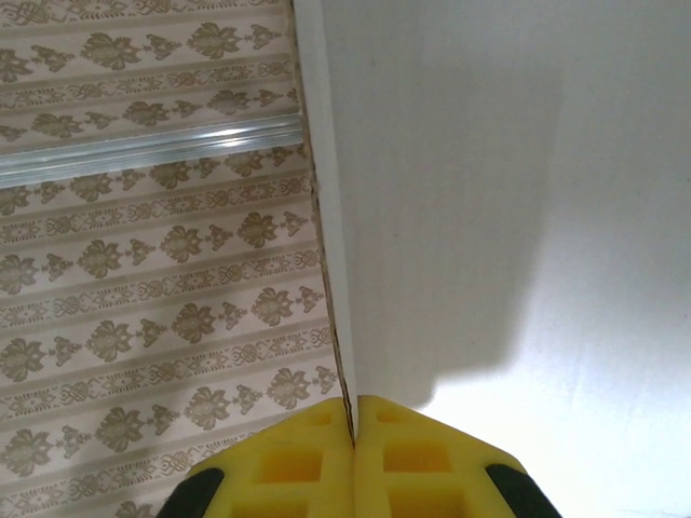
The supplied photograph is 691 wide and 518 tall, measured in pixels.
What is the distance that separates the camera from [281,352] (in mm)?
720

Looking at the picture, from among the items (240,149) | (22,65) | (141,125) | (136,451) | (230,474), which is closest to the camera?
(230,474)

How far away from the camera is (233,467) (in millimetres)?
65

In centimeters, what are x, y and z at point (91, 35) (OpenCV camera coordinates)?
(-32.2, -27.9, 52.0)

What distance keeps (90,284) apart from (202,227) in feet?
0.678

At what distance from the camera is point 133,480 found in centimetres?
64.4

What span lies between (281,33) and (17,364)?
0.653 m

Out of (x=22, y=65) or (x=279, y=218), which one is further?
(x=279, y=218)

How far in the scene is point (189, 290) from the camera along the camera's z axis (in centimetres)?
72.5

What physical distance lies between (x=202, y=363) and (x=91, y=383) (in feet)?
0.573

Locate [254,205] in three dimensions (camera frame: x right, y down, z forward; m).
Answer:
(-0.173, -0.098, 0.775)

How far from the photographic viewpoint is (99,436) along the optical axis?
0.654 meters

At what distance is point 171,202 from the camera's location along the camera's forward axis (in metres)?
0.755

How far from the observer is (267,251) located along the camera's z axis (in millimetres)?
758

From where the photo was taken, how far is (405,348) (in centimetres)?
9.5

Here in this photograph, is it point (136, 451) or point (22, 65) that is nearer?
point (22, 65)

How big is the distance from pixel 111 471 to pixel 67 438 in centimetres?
8.6
